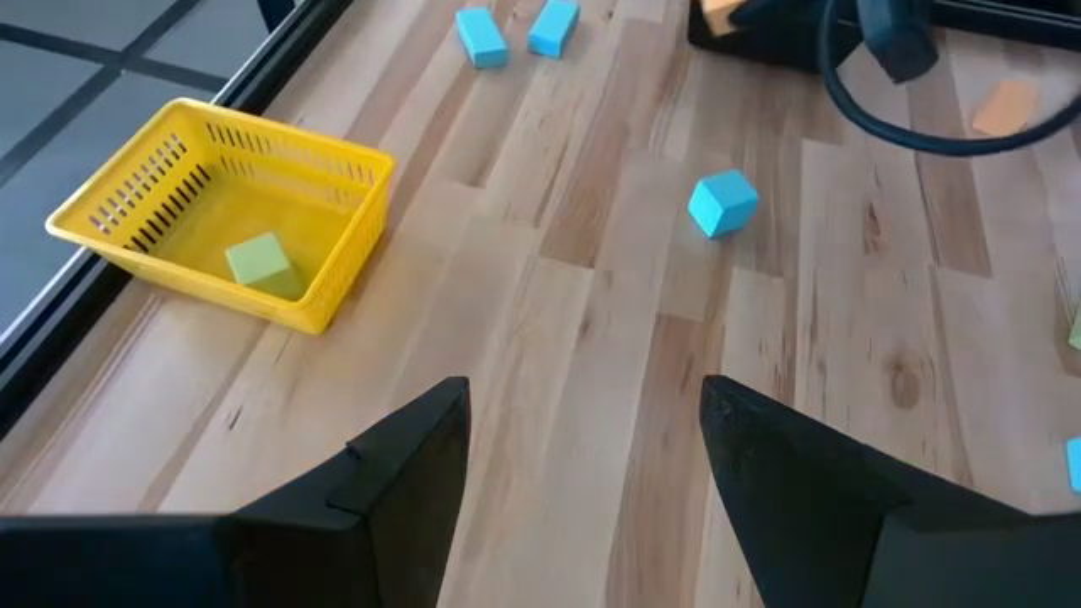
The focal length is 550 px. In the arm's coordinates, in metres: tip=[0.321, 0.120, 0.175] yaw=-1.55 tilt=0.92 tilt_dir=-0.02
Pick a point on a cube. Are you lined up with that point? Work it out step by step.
Cube: at (264, 272)
Spot straight below the gripper: (549, 556)
Error right in the picture: about -0.165 m
Error up in the picture: about 0.144 m
Picture right, in the arm's axes = (cos(yaw), sin(yaw)) = (cos(-1.55), sin(-1.55)) = (0.021, -1.000)
Picture up, in the arm's axes = (-sin(yaw), cos(yaw)) = (1.000, 0.021)
Move = error right * picture right + error up * picture up = -0.165 * (0.021, -1.000) + 0.144 * (1.000, 0.021) = (0.141, 0.168) m
New position = tip + move = (0.321, 0.120) + (0.141, 0.168) = (0.462, 0.288) m
Distance to move = sqrt(0.141^2 + 0.168^2) = 0.219 m
Lined up (within 0.02 m)? 0.219 >= 0.02, so no
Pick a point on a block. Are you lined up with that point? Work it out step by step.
Block: at (722, 205)
Spot straight below the gripper: (549, 556)
Error right in the picture: about 0.114 m
Error up in the picture: about 0.209 m
Picture right, in the arm's axes = (cos(yaw), sin(yaw)) = (cos(-1.55), sin(-1.55)) = (0.021, -1.000)
Picture up, in the arm's axes = (-sin(yaw), cos(yaw)) = (1.000, 0.021)
Move = error right * picture right + error up * picture up = 0.114 * (0.021, -1.000) + 0.209 * (1.000, 0.021) = (0.211, -0.110) m
New position = tip + move = (0.321, 0.120) + (0.211, -0.110) = (0.532, 0.010) m
Distance to move = sqrt(0.211^2 + (-0.110)^2) = 0.238 m
Lined up (within 0.02 m)? 0.238 >= 0.02, so no
